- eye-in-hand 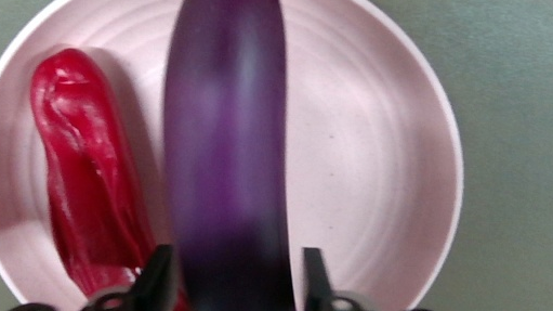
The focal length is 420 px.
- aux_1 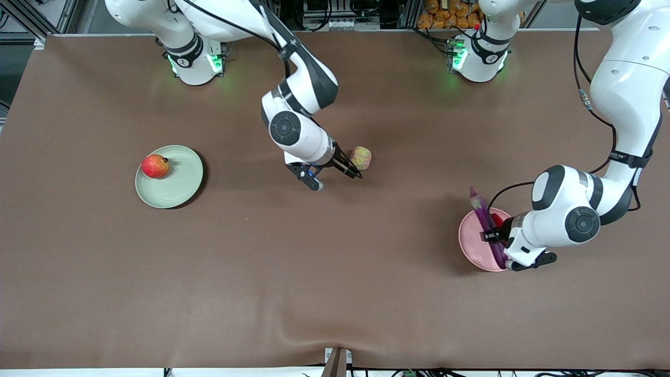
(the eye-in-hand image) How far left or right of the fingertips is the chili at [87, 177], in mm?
left 57 millimeters

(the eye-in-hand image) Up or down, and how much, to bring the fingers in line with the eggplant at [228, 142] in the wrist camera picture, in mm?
up 61 millimeters

